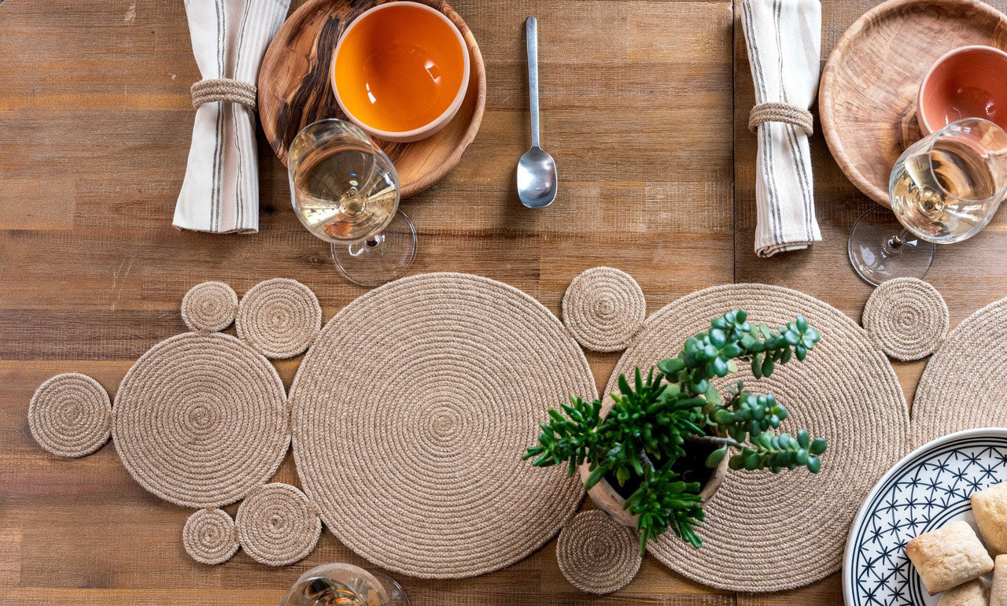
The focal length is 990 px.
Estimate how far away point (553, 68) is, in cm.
96.2
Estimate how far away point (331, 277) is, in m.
0.945
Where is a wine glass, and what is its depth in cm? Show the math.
Location: (352, 201)
Edge pixels: (309, 123), (392, 278)
Apparent size = √((392 - 309)² + (278 - 123)²) = 176 px
True size ≈ 15.4 cm
Distance from the camera = focal length · true size / apparent size = 990 · 15.4 / 176 = 86.6 cm
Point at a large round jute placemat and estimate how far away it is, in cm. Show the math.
Location: (817, 401)
Edge pixels: (780, 589), (793, 290)
Apparent size = √((793 - 780)² + (589 - 290)²) = 299 px
True size ≈ 27.3 cm
Distance from the camera = focal length · true size / apparent size = 990 · 27.3 / 299 = 90.4 cm
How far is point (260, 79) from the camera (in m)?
0.933
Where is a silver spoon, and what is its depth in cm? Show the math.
Location: (536, 156)
Edge pixels: (532, 17), (538, 206)
Apparent size = √((538 - 532)² + (206 - 17)²) = 189 px
True size ≈ 17.9 cm
Distance from the camera = focal length · true size / apparent size = 990 · 17.9 / 189 = 93.8 cm
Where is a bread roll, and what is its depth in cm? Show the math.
Location: (949, 556)
Edge pixels: (910, 559), (988, 552)
Apparent size = √((988 - 910)² + (559 - 552)²) = 78 px
True size ≈ 6.6 cm
Distance from the camera = focal length · true size / apparent size = 990 · 6.6 / 78 = 83.8 cm
